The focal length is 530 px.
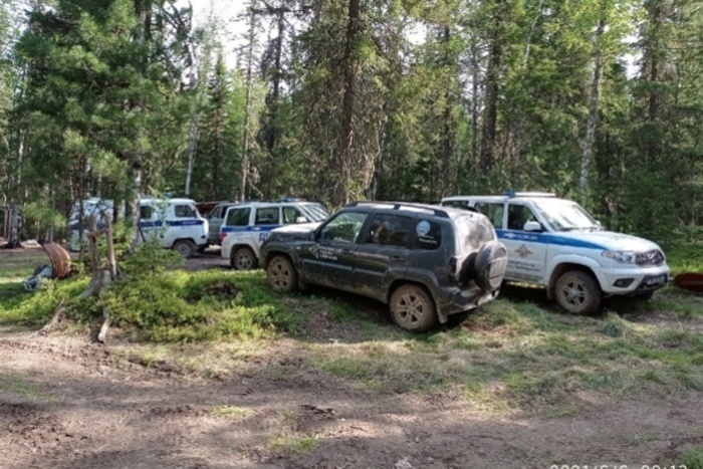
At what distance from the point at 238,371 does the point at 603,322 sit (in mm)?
5763

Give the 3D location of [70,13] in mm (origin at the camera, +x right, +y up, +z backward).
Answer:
(-4861, 3826, -9125)

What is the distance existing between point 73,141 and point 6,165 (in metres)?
19.6

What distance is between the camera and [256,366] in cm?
656

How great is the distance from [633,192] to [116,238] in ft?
48.2

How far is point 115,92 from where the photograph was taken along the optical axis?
8.68m

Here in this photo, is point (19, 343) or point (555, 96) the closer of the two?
point (19, 343)

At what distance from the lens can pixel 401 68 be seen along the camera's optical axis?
13.1m

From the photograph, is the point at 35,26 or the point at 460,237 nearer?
the point at 460,237

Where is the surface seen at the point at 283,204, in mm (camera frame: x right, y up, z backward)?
(-1714, 762, -13320)

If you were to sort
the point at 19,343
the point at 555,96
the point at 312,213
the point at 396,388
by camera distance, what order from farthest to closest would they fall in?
1. the point at 555,96
2. the point at 312,213
3. the point at 19,343
4. the point at 396,388

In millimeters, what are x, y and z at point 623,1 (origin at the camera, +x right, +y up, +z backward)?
(8587, 7365, -16656)

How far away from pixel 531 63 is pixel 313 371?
58.0 feet

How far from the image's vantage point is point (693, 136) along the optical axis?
19172mm

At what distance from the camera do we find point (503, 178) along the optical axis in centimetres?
1927

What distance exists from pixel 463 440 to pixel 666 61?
2359cm

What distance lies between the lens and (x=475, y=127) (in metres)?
28.1

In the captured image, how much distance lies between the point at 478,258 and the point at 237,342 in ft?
11.8

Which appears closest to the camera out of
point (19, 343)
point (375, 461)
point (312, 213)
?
point (375, 461)

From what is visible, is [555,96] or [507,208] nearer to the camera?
[507,208]

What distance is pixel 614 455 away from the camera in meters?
4.21

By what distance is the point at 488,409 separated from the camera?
5.32 metres

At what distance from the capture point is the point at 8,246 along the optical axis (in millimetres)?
21094
